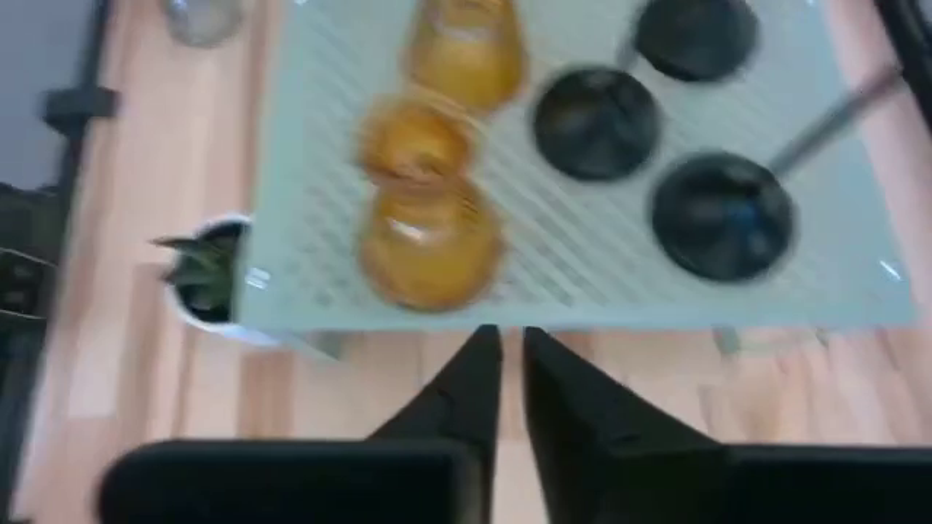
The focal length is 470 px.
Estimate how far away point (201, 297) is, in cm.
27.4
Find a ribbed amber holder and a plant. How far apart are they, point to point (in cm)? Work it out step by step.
Ribbed amber holder: at (468, 57), depth ≈ 22.9 cm
Plant: at (198, 275), depth ≈ 27.4 cm
Difference across the image ≈ 19.0 cm
Depth difference = 27.4 − 22.9 = 4.5 cm
Straight-line distance = √(difference across the image² + depth difference²) = √(19.0² + 4.5²) = 19.5 cm
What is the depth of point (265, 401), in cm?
33.3
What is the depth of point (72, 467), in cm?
31.7
